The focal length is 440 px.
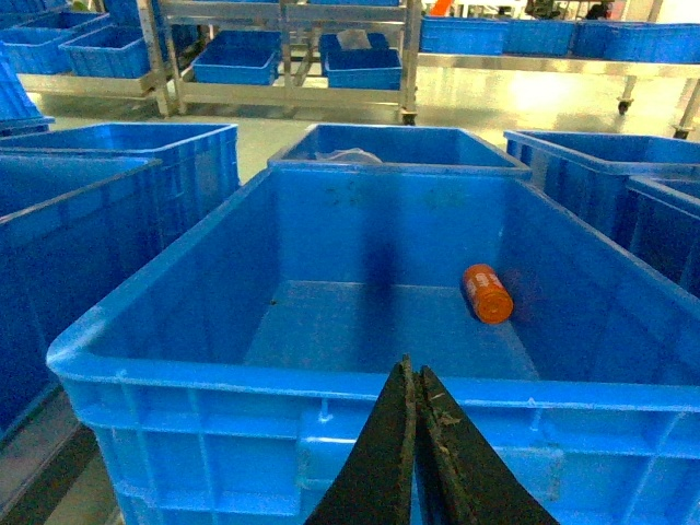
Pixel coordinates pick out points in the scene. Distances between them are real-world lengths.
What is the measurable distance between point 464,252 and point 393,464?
53.8cm

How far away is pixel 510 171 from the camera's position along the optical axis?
554 millimetres

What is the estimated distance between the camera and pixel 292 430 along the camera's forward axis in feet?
0.586

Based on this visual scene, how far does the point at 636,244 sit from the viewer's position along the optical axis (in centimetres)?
55.6

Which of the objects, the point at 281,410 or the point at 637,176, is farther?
the point at 637,176

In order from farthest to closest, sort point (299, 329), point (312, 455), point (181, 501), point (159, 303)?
point (299, 329), point (159, 303), point (181, 501), point (312, 455)

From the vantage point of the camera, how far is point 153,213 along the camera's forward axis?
581 millimetres

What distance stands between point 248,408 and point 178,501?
6.7cm

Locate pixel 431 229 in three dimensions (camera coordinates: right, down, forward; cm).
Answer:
(9.6, -5.6, 57.3)

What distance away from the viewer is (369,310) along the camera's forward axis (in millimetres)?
554

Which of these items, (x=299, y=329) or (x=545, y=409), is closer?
(x=545, y=409)

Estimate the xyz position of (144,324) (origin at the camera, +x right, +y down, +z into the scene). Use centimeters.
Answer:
(-11.5, 2.8, 23.8)

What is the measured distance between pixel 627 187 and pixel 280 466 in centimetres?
57.1

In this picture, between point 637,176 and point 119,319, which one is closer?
point 119,319

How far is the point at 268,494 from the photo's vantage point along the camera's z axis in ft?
0.662

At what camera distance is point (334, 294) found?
1.911ft

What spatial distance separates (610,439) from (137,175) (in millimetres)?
548

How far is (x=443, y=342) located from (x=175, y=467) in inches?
13.77

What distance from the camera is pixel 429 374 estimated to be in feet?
0.317

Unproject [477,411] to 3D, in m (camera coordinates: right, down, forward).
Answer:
(0.048, 0.056, 0.176)

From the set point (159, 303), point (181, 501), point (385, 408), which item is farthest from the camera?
point (159, 303)

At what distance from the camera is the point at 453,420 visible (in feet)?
0.260

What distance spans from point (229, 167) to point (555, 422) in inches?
35.18
